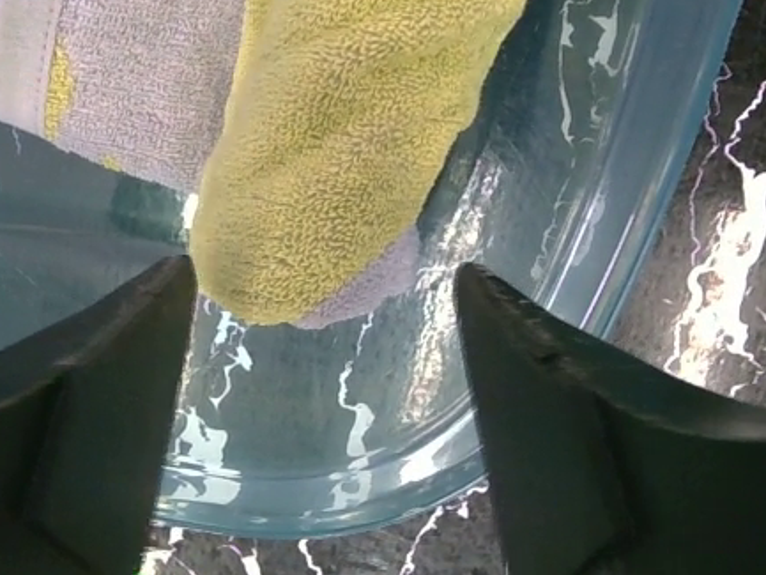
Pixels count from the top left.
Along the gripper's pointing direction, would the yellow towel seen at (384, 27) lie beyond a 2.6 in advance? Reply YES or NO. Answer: NO
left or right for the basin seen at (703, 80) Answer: right
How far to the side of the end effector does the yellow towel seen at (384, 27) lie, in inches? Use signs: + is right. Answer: 0.5
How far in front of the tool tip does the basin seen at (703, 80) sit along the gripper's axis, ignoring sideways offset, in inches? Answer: 3.3
